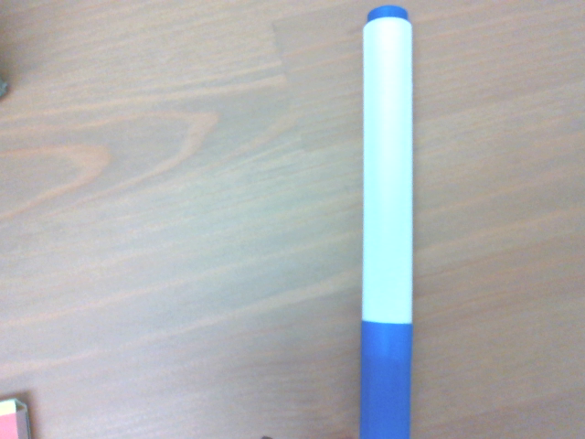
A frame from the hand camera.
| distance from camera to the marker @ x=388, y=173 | 16.3 cm |
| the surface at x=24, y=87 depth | 18.2 cm |
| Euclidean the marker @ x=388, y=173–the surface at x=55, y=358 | 11.3 cm |
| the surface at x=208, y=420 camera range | 16.3 cm |
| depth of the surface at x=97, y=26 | 18.5 cm |
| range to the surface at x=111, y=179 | 17.6 cm |
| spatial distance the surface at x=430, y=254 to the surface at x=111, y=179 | 10.2 cm |
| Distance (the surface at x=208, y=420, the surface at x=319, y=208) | 7.1 cm |
